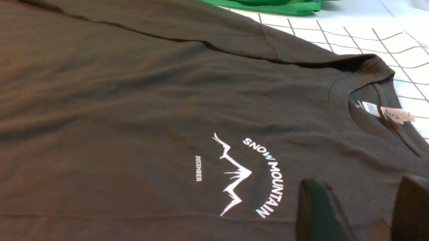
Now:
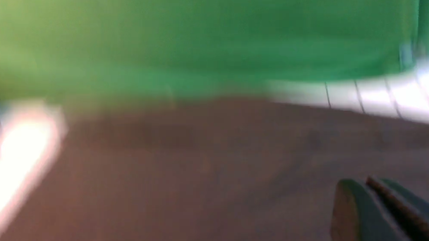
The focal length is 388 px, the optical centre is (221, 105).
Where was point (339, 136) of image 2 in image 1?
[233, 45]
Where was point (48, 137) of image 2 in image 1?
out of view
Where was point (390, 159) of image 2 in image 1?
[280, 73]
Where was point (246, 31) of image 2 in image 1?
out of view
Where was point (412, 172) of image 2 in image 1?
[300, 87]
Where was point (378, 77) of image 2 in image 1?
[282, 8]
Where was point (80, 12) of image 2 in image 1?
out of view
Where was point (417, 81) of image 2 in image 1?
[317, 22]
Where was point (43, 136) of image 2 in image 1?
out of view
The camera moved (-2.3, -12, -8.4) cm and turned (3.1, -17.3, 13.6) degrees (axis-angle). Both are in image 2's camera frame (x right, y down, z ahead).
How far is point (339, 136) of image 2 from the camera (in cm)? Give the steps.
Same point in image 1: (233, 45)
Lens distortion: small
With the camera's turn undone = (233, 45) rotated by (-3.1, 17.3, -13.6) degrees = (340, 48)
Parallax in y = 48 − 136 = -88 px
Pixels from centre = 48 − 105 = -57 px
Depth = (focal length × move down − pixels from centre × move ahead) ÷ parallax = (388 × (-12) − (-57) × (-8.4)) ÷ (-88) = (-4656 − 478.8) ÷ (-88) = -5134.8 ÷ (-88) = 58.4 cm
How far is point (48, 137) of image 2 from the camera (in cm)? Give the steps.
Same point in image 1: out of view, so can't triangulate
Depth ≈ 74.0 cm
